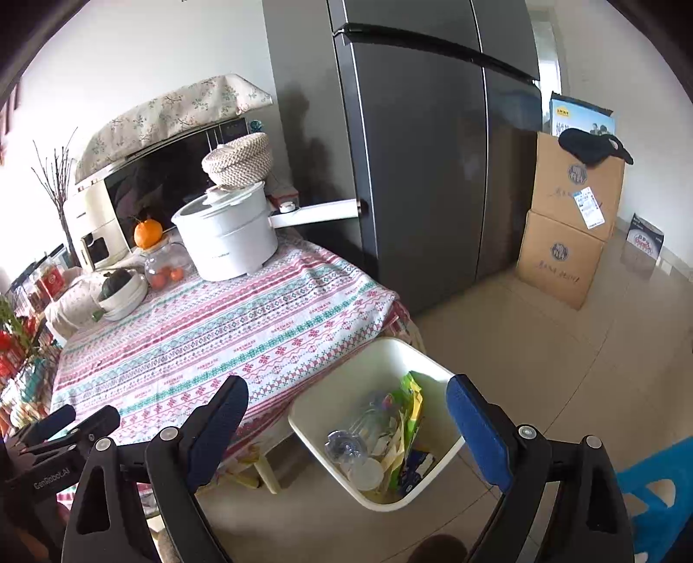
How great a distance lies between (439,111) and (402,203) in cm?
25.5

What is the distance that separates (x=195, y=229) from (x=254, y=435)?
1.338ft

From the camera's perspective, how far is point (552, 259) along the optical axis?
0.769 m

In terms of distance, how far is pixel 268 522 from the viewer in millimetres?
411

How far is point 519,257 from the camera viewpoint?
2.911 ft

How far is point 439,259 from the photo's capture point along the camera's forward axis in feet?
2.391

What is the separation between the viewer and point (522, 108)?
57.3 centimetres

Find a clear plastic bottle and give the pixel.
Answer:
(350,438)

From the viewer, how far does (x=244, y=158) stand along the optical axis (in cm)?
48.2

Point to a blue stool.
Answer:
(657, 498)

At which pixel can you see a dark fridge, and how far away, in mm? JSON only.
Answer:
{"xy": [424, 151], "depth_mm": 521}

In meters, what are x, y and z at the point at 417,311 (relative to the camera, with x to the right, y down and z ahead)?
(0.213, 0.020, 0.806)

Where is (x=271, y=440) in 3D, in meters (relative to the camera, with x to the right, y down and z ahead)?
(-0.116, 0.207, 0.357)

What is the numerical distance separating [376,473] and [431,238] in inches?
22.49

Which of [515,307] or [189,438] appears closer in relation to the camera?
[189,438]

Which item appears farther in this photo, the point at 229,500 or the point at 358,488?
the point at 229,500

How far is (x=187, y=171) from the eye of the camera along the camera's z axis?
0.569 meters

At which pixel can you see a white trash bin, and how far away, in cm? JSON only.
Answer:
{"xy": [329, 398], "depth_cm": 41.2}

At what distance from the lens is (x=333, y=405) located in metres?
0.430

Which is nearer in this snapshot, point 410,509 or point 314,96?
point 410,509

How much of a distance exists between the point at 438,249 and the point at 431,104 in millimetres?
394
